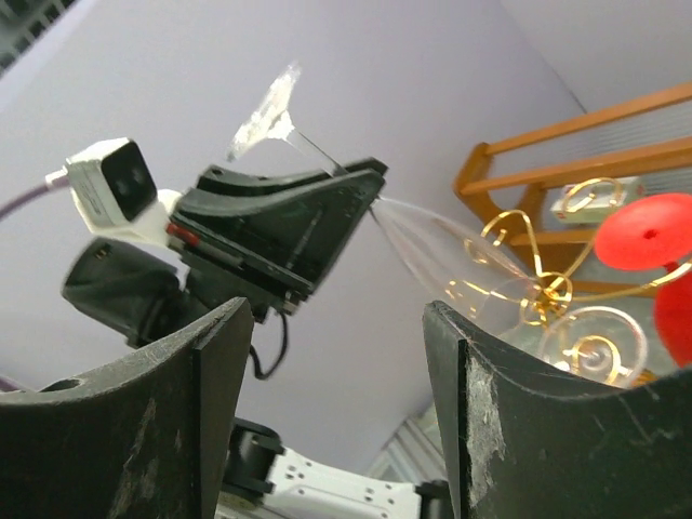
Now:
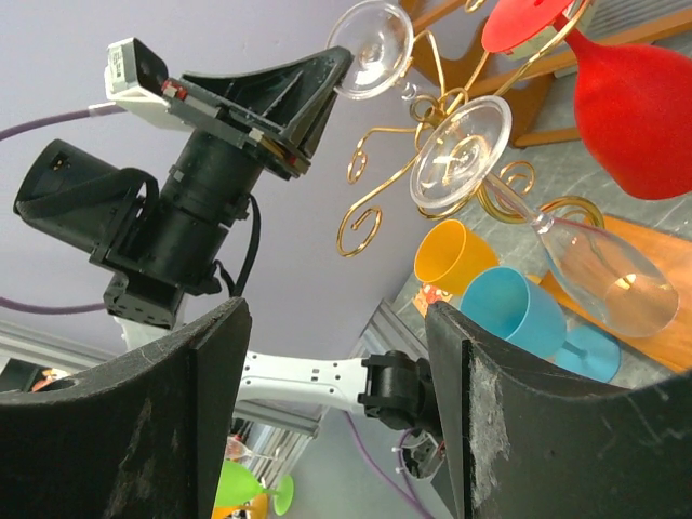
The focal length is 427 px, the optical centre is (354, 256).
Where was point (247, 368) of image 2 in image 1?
[297, 480]
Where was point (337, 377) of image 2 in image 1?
[391, 502]
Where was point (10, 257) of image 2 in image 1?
[75, 332]
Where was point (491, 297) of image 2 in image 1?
hidden
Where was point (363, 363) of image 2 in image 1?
[416, 490]
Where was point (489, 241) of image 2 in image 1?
hidden
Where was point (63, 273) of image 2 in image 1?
[119, 353]
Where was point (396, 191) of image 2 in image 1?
hidden
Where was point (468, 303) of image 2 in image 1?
hidden
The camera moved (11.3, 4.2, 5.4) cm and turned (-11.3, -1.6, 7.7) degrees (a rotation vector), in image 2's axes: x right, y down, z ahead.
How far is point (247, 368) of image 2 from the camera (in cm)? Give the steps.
Match in image 1: (297, 480)
Lens distortion: small
Corrected for the turn = (297, 480) rotated by (11.3, 1.6, -7.7) degrees = (336, 386)
Parallax in x = 336 − 247 = 89 px
Pixels from centre = 336 − 354 = -18 px
Depth = (focal length × move right − pixels from centre × move ahead) ÷ parallax = (427 × 11.3 − (-18) × 5.4) ÷ 89 = (4825.1 − (-97.2)) ÷ 89 = 4922.3 ÷ 89 = 55.3 cm
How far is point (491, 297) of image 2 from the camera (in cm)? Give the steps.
Match in image 1: hidden, so can't triangulate
Depth ≈ 44.7 cm
